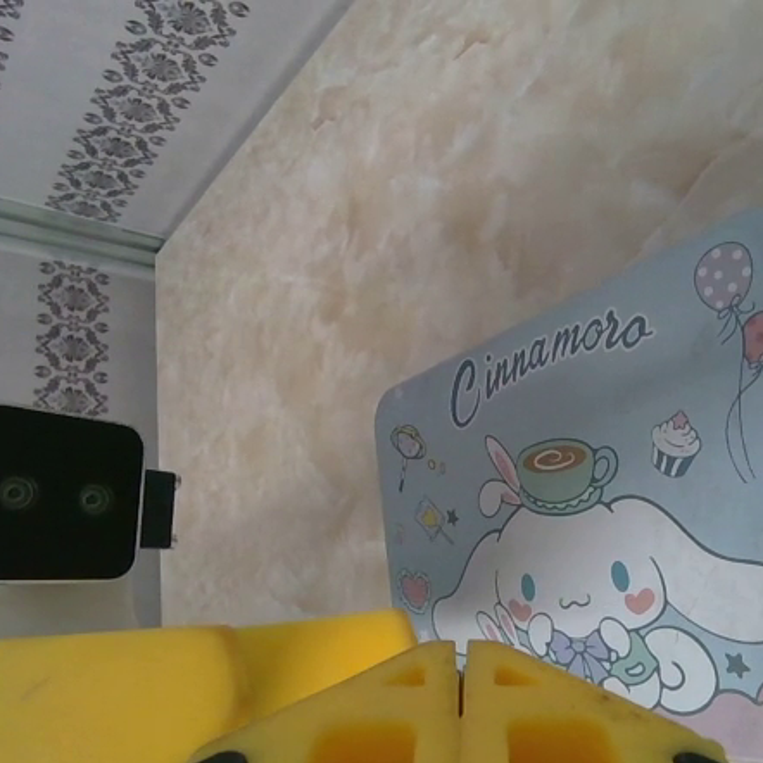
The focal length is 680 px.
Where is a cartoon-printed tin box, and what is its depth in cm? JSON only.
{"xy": [718, 430], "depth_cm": 16.6}
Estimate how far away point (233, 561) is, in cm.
54.3
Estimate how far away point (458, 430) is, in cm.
23.8
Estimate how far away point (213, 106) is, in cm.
60.1
